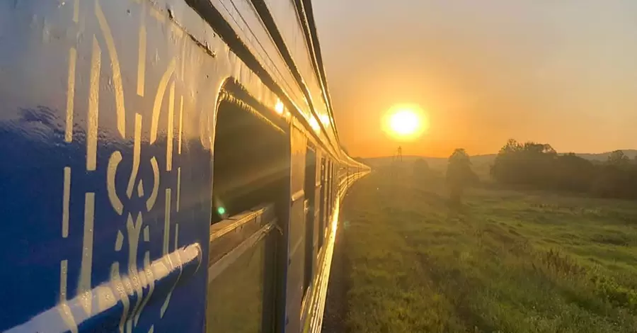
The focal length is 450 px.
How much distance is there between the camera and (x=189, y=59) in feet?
2.70

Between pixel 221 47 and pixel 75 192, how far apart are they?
0.58m

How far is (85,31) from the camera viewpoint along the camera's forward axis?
1.70 feet

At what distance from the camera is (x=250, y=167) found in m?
1.99

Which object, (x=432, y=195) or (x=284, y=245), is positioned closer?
(x=284, y=245)

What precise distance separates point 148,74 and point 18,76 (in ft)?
0.77

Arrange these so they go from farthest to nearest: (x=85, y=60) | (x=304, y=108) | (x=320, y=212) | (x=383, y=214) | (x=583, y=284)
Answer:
(x=383, y=214)
(x=583, y=284)
(x=320, y=212)
(x=304, y=108)
(x=85, y=60)

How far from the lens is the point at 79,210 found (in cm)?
52

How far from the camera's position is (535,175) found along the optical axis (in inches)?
2685

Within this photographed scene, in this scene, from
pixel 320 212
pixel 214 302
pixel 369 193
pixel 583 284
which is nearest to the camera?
pixel 214 302

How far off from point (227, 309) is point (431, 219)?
68.9 ft

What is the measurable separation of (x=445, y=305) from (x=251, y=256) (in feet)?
22.6

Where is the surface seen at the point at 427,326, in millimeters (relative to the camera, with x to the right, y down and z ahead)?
(1629, 2377, 6691)

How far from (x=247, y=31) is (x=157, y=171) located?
614 mm

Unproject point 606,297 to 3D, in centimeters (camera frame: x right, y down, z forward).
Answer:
(657, 298, 1026)

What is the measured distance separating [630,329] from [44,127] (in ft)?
33.4

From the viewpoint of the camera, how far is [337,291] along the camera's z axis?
8.13 metres

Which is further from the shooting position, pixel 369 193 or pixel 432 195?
pixel 432 195

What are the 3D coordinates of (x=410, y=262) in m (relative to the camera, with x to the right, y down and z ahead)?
(2.27, 2.35, 11.03)

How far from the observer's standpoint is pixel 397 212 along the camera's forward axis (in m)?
22.5

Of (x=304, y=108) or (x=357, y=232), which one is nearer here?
(x=304, y=108)

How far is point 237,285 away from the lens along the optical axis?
1.49m

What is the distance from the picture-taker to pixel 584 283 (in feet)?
35.3
